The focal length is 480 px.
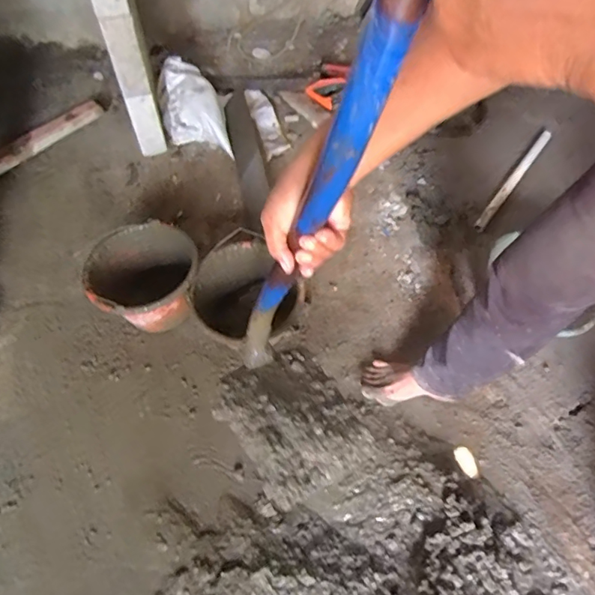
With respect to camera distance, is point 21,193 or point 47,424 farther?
point 21,193

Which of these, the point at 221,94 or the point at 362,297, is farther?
the point at 221,94

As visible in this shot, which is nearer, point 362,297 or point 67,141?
point 362,297

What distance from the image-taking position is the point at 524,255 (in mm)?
625

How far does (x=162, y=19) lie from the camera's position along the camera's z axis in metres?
1.560

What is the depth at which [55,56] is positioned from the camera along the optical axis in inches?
62.51

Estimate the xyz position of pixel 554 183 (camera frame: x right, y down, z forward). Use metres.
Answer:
(0.690, -0.307, 1.292)

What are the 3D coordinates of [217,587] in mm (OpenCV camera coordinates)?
(-133, 483, 801)

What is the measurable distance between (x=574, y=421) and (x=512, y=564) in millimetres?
342

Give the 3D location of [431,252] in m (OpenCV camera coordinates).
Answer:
(0.338, -0.115, 1.214)

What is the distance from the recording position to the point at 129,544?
84.7cm

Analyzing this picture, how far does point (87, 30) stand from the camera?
5.240ft

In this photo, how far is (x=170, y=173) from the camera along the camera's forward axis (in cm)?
134.6

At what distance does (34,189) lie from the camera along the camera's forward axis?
128.8cm

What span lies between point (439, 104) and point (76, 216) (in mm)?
1093

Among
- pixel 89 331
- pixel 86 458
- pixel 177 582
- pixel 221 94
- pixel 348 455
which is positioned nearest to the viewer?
pixel 348 455

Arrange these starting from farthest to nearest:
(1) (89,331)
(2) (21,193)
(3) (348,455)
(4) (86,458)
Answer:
(2) (21,193)
(1) (89,331)
(4) (86,458)
(3) (348,455)

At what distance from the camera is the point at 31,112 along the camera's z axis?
5.201 feet

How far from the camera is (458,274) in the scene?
1186mm

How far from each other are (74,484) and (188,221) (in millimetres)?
672

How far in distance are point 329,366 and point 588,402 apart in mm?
560

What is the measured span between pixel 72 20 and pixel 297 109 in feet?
2.690

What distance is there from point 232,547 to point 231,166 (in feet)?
3.138
